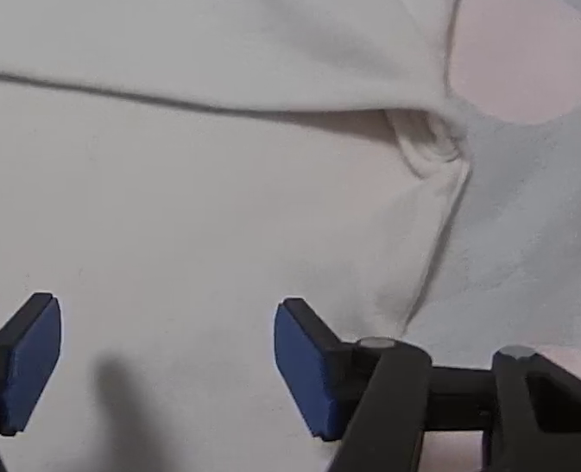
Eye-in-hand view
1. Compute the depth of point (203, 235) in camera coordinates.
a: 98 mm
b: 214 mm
b: 214 mm
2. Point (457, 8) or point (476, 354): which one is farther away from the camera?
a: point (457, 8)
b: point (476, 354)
a: point (457, 8)
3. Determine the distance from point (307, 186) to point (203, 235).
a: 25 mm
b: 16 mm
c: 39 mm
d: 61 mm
c: 39 mm
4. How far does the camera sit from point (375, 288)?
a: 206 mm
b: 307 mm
a: 206 mm
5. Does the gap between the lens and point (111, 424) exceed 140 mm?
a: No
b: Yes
b: Yes
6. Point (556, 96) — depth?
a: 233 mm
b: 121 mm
a: 233 mm
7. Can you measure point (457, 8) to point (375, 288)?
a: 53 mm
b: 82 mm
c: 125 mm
c: 125 mm
